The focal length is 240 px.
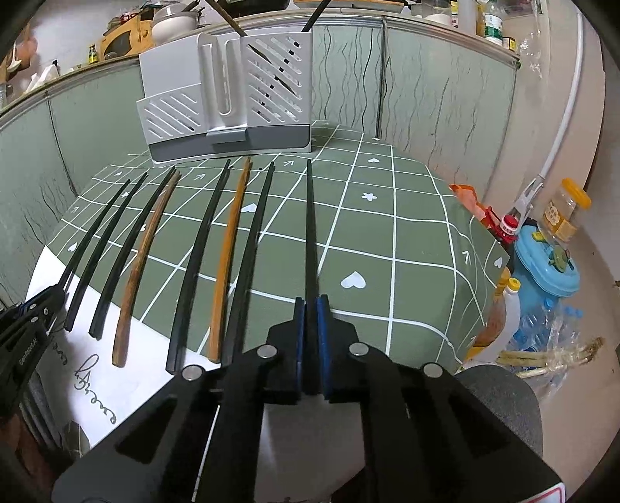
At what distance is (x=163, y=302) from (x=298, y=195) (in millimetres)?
146

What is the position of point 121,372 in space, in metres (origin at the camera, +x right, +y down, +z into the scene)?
(-0.110, 0.072, 0.093)

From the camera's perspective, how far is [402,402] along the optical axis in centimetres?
5.5

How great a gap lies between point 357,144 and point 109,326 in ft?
1.22

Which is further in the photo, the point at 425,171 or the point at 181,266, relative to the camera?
the point at 425,171

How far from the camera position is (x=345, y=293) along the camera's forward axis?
0.459 feet

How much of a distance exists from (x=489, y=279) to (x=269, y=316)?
24.9 cm

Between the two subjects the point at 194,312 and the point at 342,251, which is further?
the point at 342,251

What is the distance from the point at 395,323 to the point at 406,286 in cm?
3.0

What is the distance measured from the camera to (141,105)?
217mm

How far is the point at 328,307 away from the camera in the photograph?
112 millimetres

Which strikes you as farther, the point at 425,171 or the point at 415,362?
the point at 425,171

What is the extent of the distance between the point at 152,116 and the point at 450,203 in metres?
0.38

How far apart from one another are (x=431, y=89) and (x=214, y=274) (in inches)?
28.53

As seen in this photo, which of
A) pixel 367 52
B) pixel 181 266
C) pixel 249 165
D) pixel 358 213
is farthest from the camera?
pixel 367 52

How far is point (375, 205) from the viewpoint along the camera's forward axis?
0.677ft

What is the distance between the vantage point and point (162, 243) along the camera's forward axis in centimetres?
17.0

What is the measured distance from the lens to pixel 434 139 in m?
0.61

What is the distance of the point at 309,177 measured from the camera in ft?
0.80

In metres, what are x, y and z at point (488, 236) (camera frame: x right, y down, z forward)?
(0.208, -0.017, 0.221)

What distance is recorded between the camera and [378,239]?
0.572 feet

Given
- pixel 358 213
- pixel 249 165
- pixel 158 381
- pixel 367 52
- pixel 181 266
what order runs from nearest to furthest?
pixel 158 381 < pixel 181 266 < pixel 358 213 < pixel 249 165 < pixel 367 52

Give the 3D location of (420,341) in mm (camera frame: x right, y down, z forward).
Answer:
(62, 51, 118)
